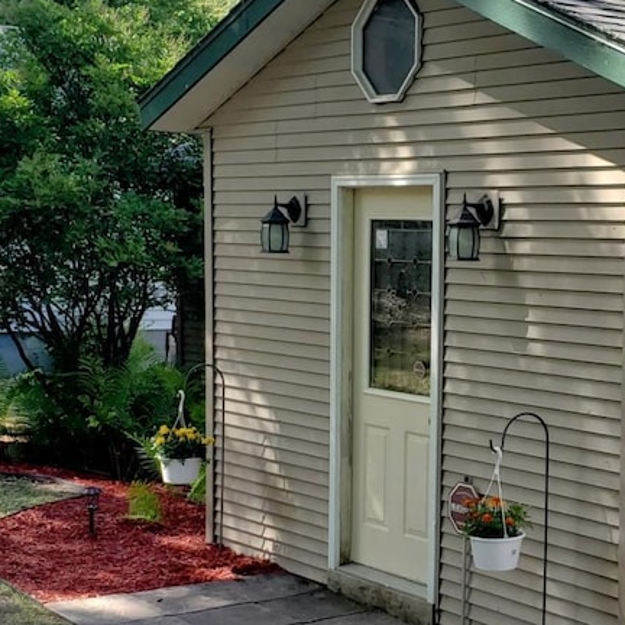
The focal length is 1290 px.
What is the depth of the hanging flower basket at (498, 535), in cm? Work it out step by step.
Endpoints: (494, 496), (494, 575)
Actual size ≈ 35.2 cm
Apparent size = 575 - 496 = 79 px
Distance from the camera = focal length · actual size / apparent size = 1290 · 35.2 / 79 = 574.8 cm
